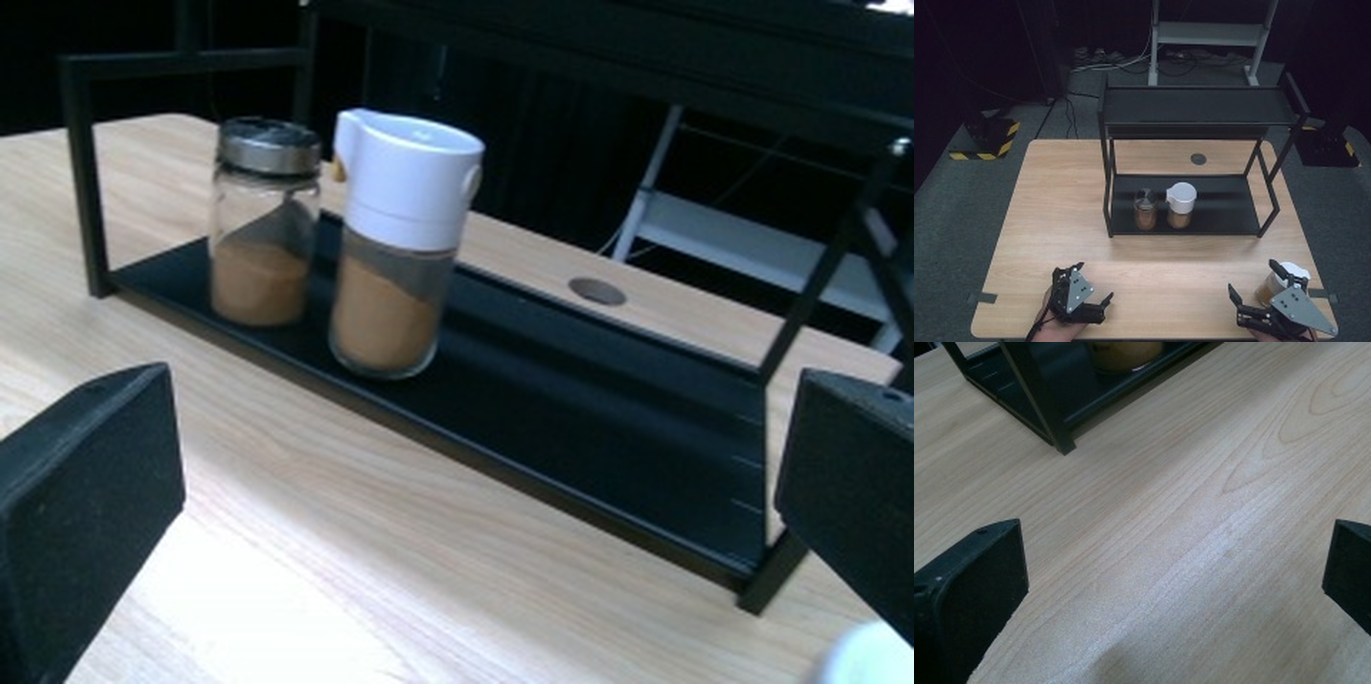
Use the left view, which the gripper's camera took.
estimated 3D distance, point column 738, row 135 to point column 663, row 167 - 0.20 metres
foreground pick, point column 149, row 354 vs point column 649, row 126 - point column 149, row 354
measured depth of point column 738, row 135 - 1.61 metres
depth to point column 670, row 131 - 1.56 metres
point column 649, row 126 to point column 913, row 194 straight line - 0.65 metres
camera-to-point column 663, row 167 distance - 1.61 metres
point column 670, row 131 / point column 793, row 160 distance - 0.33 metres
